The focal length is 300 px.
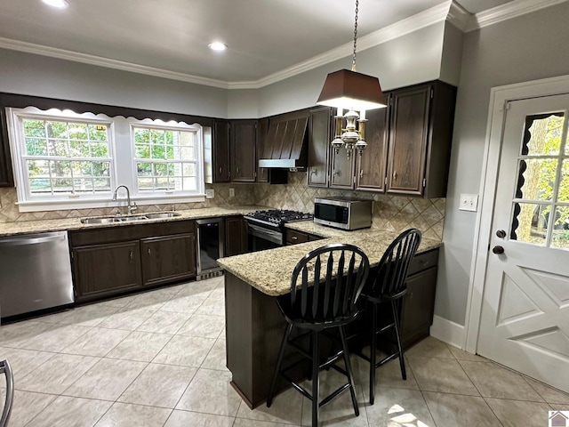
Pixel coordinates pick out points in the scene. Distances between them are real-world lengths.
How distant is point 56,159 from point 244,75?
2438 millimetres

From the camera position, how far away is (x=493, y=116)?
7.43 feet

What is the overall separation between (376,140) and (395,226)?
87 cm

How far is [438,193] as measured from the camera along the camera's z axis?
2527 mm

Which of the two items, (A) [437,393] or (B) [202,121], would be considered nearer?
(A) [437,393]

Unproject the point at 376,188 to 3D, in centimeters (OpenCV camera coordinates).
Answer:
(85, -23, 278)

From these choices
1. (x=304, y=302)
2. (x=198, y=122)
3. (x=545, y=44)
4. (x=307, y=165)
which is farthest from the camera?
(x=198, y=122)

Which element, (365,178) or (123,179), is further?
(123,179)

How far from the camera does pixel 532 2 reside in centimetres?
202

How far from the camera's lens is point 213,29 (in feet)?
8.55

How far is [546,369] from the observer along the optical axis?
215cm

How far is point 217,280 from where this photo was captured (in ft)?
13.2

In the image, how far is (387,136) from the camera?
2.64 m

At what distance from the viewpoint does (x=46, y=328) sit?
9.15ft

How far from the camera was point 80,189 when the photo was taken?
11.9 ft

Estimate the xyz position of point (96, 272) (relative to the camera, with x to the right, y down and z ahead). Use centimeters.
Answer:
(-202, 64, 325)

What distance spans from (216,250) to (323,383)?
238cm

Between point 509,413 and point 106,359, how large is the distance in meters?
2.83

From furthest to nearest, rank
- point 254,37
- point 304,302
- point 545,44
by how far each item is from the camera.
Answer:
point 254,37
point 545,44
point 304,302

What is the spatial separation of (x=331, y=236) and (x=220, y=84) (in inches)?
110

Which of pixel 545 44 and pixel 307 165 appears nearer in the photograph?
pixel 545 44

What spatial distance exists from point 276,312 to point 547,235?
194 cm

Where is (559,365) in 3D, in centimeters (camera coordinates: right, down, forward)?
(191, 105, 209)
